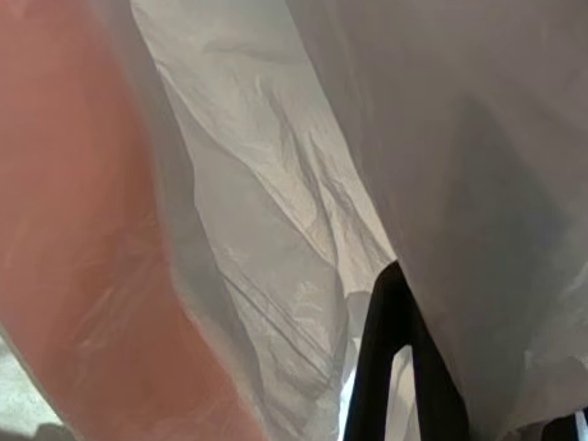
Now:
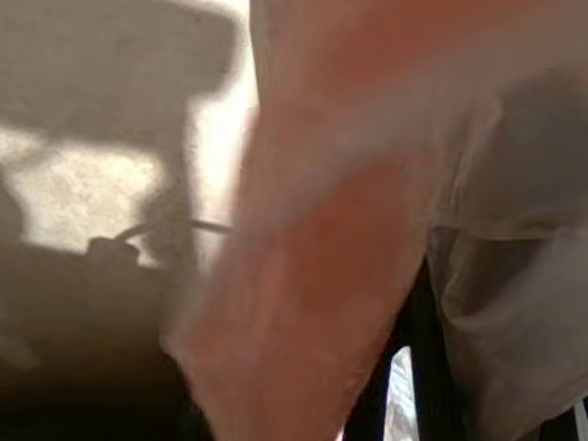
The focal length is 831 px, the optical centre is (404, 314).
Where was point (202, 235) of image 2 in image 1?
hidden
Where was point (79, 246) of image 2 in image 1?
[29, 429]
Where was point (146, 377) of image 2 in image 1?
out of view
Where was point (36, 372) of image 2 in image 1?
out of view
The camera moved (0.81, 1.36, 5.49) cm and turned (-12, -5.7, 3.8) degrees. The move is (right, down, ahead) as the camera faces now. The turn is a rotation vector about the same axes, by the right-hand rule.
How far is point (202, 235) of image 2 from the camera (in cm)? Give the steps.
Same point in image 1: hidden, so can't triangulate
Depth ~ 45.3 cm
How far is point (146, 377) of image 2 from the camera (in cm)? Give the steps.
Same point in image 1: out of view, so can't triangulate
Depth ~ 53.1 cm
